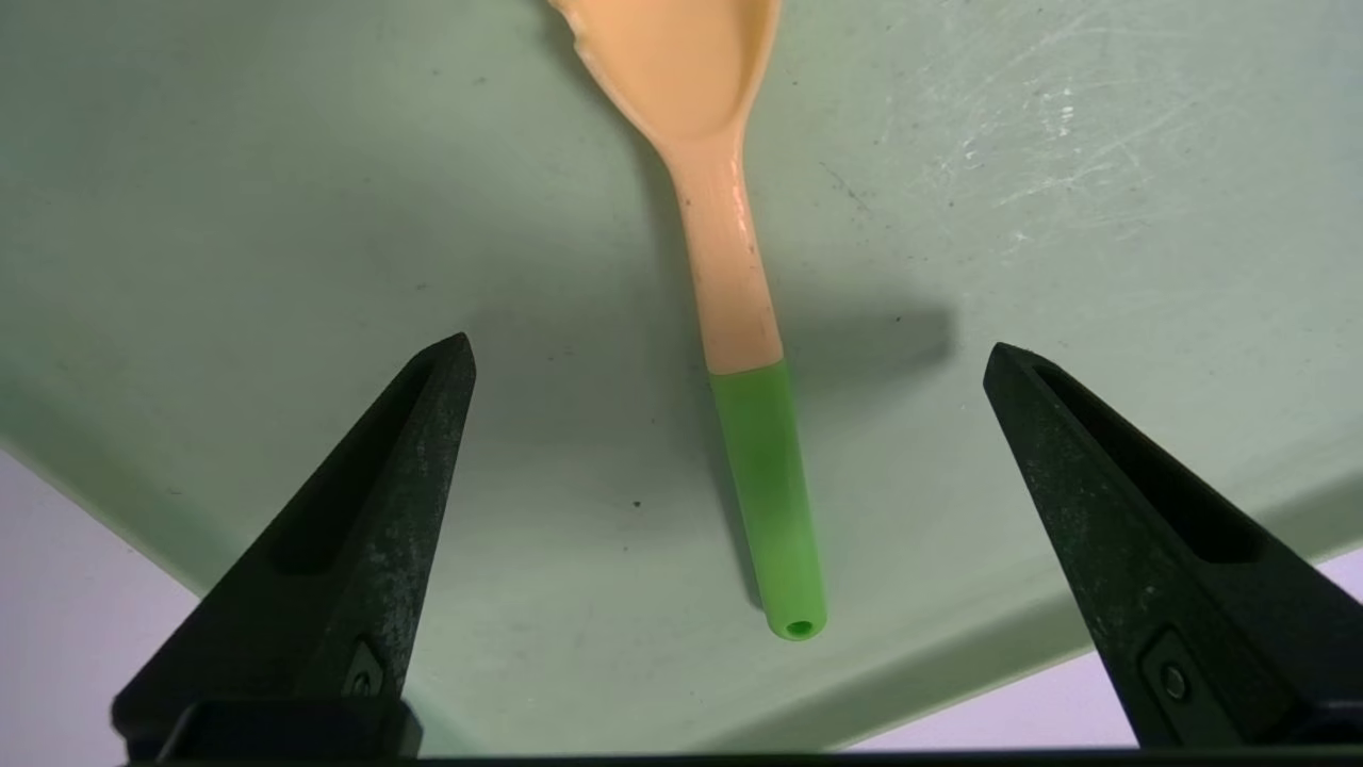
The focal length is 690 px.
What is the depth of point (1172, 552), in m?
0.076
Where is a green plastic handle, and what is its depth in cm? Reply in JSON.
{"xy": [754, 403], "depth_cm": 12.8}
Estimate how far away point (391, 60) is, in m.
0.113
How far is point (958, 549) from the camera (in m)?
0.162
